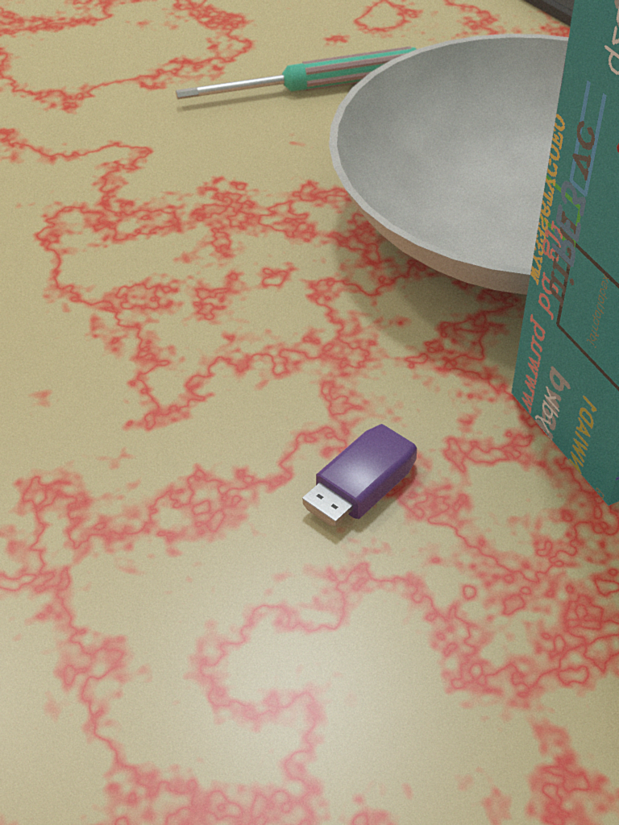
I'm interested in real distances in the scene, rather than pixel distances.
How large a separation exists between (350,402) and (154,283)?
99mm

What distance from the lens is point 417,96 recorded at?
0.504 metres

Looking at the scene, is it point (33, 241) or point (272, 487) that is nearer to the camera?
point (272, 487)

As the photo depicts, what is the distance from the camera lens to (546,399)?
0.394m

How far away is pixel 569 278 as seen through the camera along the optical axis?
1.165 ft

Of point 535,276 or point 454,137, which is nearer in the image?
point 535,276

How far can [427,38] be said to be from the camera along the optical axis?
0.583 metres

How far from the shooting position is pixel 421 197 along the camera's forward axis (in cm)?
48.8

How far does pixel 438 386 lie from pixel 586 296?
82 mm

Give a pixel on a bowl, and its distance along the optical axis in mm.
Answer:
(455, 152), 506 mm

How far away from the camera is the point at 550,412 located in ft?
1.294

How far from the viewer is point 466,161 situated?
50.5cm

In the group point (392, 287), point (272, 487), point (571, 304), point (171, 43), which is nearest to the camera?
point (571, 304)

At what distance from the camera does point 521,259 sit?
1.510ft

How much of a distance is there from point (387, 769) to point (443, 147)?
0.284 metres

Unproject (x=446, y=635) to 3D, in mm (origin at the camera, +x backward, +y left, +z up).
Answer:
(-349, -41, -66)

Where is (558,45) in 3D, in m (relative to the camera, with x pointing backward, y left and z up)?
(-0.508, -0.108, 0.158)

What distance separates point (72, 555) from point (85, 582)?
0.012 meters
